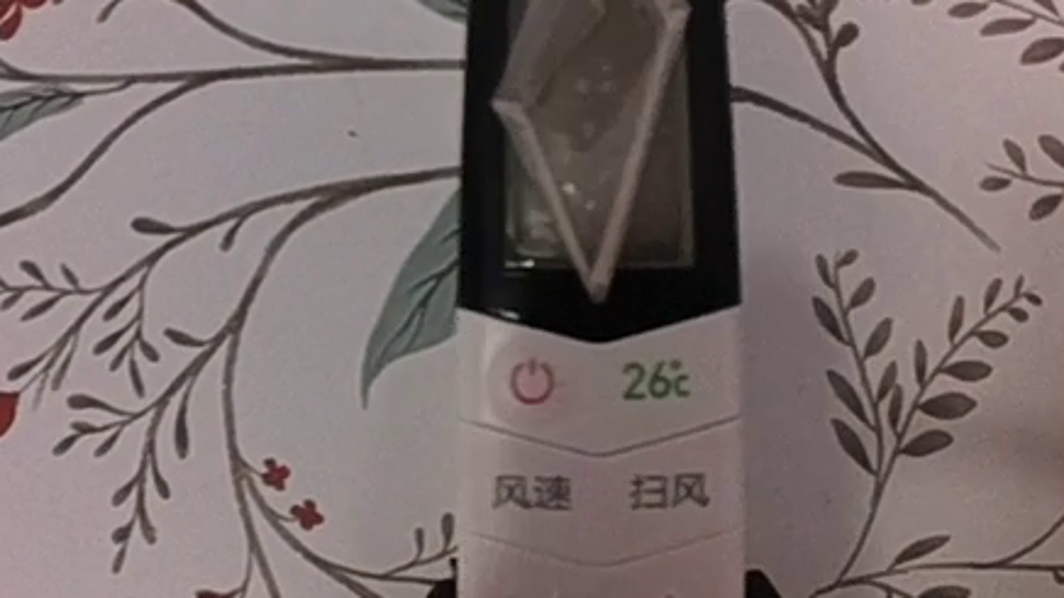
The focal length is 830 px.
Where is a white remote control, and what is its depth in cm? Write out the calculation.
Pixel: (601, 489)
Edges: (460, 322), (735, 322)
Size in the image = 735 - 460 = 275 px
Actual size ≈ 2.7 cm
Depth = focal length · actual size / size in the image = 830 · 2.7 / 275 = 8.1 cm
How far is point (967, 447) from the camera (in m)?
0.103
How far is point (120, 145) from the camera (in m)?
0.110
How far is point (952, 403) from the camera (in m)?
0.104
